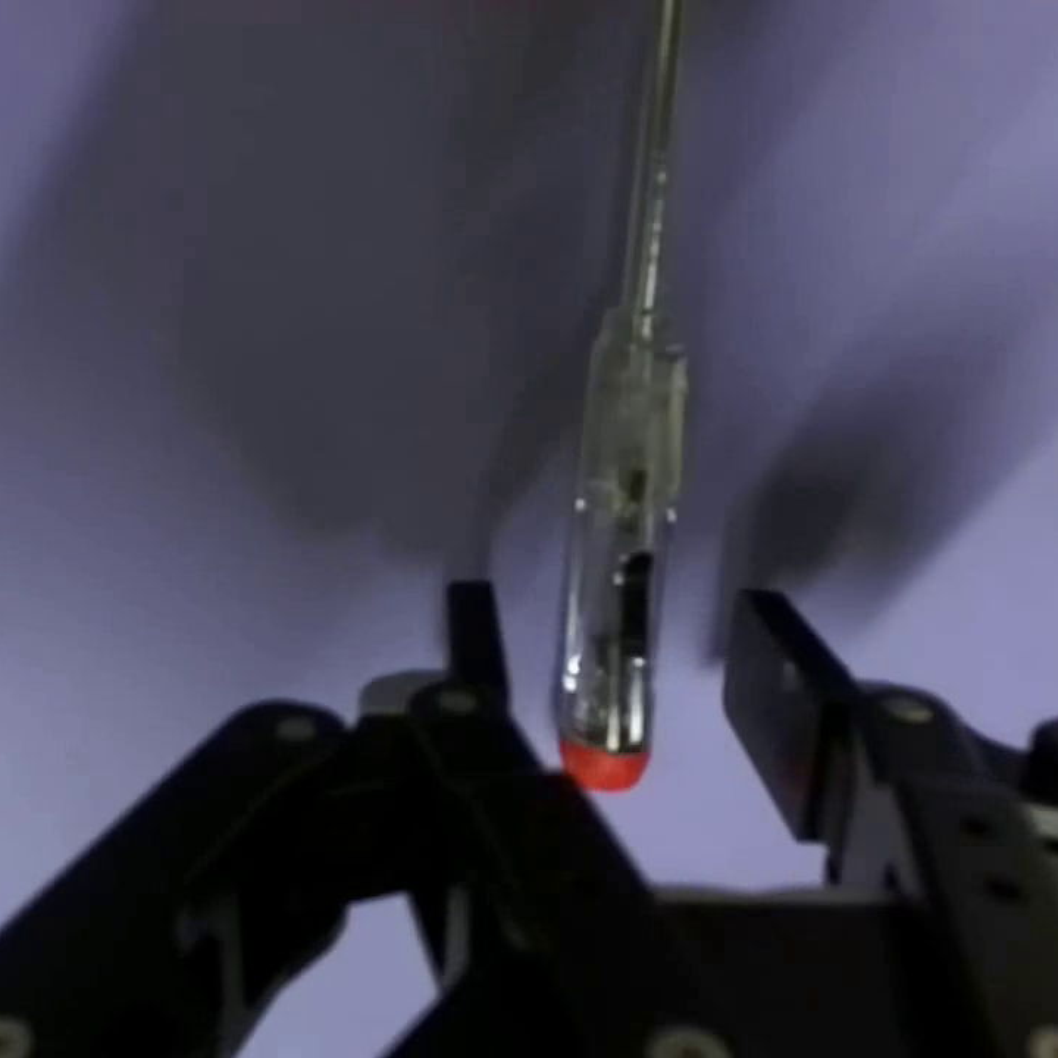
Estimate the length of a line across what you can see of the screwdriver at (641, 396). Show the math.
Actual size ≈ 1.6 cm
Endpoints: (586, 389), (687, 402)
Apparent size = sqrt((687 - 586)^2 + (402 - 389)^2) = 102 px
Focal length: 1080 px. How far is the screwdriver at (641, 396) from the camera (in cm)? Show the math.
Depth = focal length * actual size / apparent size = 1080 * 1.6 / 102 = 16.9 cm
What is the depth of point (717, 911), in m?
0.095
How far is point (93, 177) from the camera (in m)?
0.161
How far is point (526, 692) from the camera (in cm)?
18.7
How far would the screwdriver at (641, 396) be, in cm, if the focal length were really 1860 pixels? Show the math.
Depth = focal length * actual size / apparent size = 1860 * 1.6 / 102 = 29.2 cm
